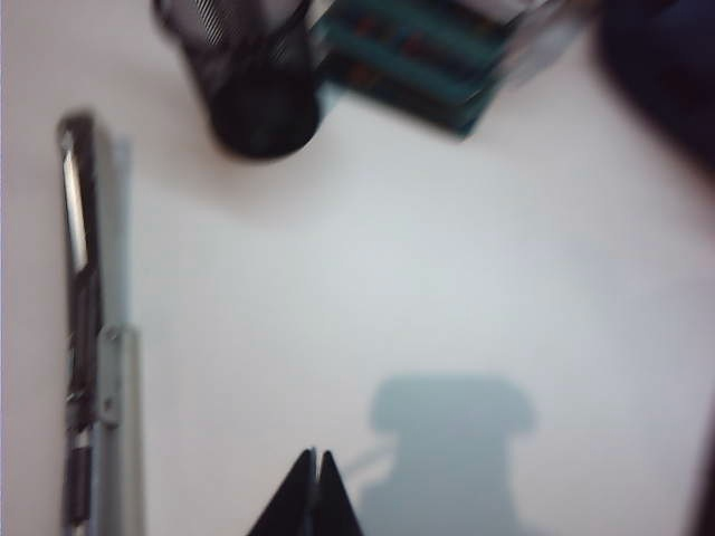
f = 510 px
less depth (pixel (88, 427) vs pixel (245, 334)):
pixel (88, 427)
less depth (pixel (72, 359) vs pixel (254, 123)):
pixel (72, 359)
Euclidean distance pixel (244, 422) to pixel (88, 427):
80 mm
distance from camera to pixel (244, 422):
296 mm
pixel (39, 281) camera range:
335 mm
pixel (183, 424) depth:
297 mm
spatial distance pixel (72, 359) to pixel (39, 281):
82 mm
